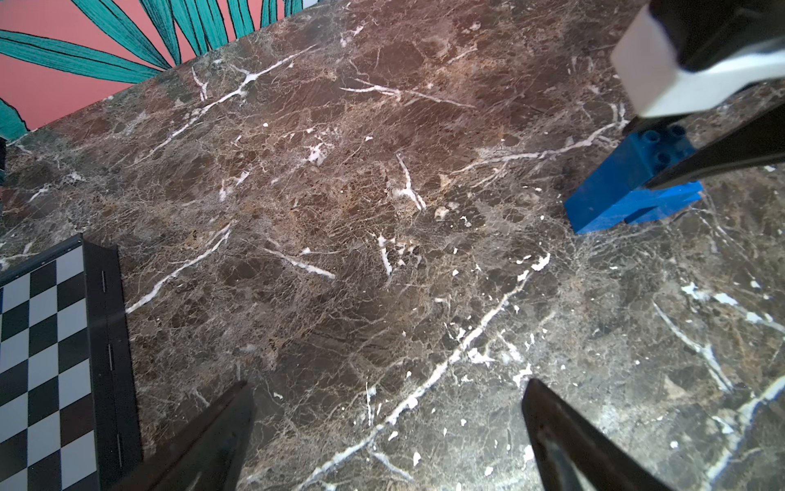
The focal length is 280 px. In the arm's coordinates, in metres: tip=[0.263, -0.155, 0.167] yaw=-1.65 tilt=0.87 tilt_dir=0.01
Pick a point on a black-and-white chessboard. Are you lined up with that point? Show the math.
Black-and-white chessboard: at (69, 425)
Spot straight below the gripper: (405, 374)
Gap right in the picture ~ -0.267 m
Gap up in the picture ~ -0.035 m
Picture right, in the arm's axes = (cos(yaw), sin(yaw)) = (cos(-1.65), sin(-1.65)) = (-0.079, -0.997)
Picture up, in the arm's axes = (-sin(yaw), cos(yaw)) = (0.997, -0.079)
Move = gap right * picture right + gap up * picture up = -0.267 * (-0.079, -0.997) + (-0.035) * (0.997, -0.079) = (-0.014, 0.269) m
Goal = tip + move = (0.263, -0.155) + (-0.014, 0.269) = (0.249, 0.114) m
Length of the move = sqrt((-0.014)**2 + 0.269**2) = 0.269 m
Lined up (within 0.02 m)? 0.269 >= 0.02, so no
